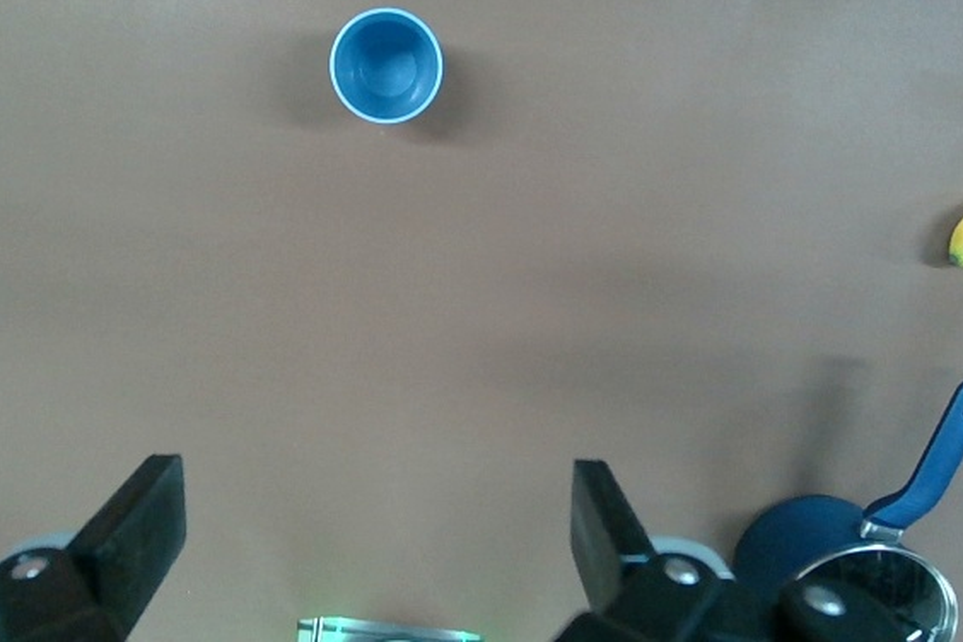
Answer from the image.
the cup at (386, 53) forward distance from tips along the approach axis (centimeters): 42
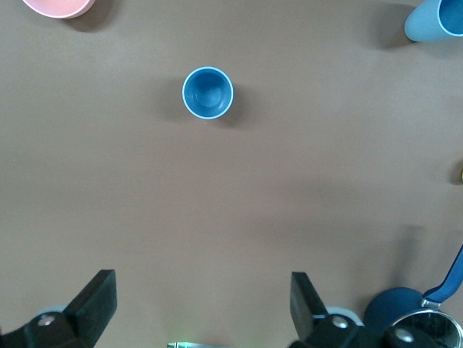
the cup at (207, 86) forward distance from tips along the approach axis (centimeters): 41
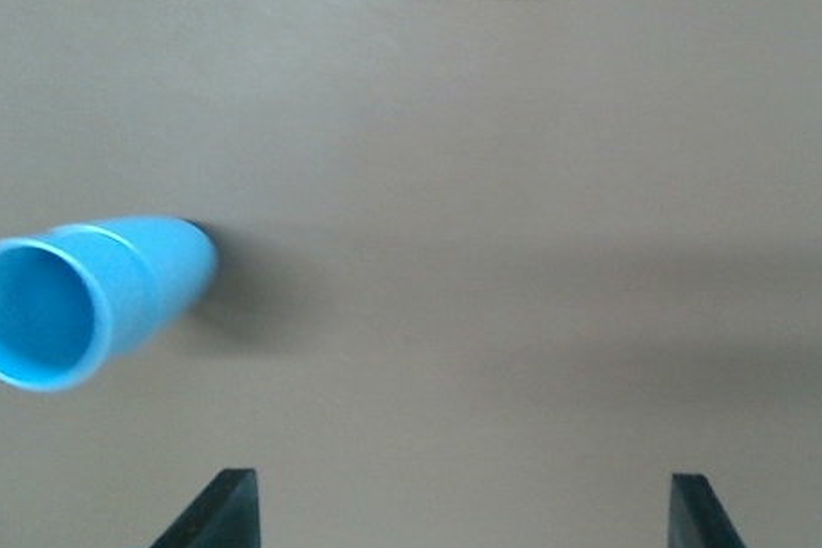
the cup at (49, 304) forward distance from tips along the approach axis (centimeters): 25
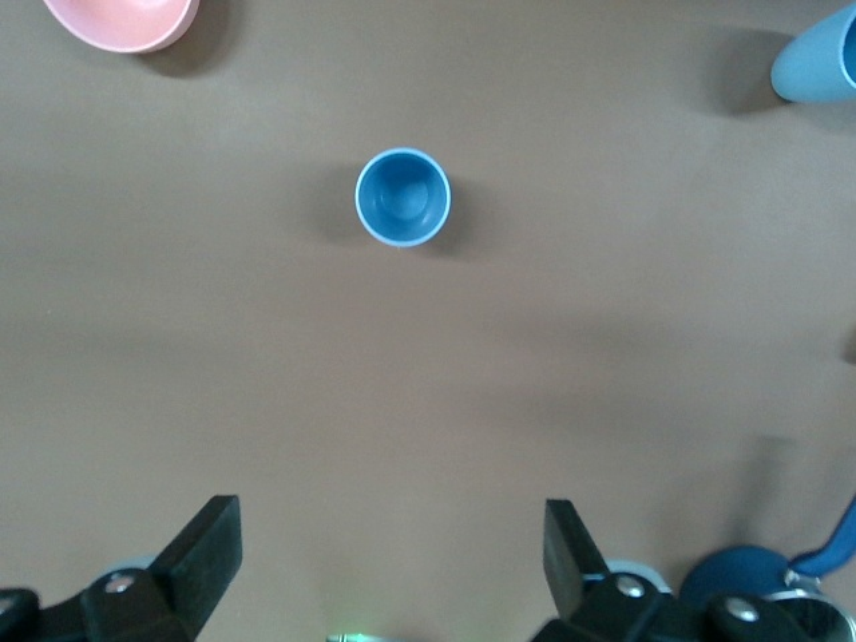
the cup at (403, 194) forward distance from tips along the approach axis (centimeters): 38
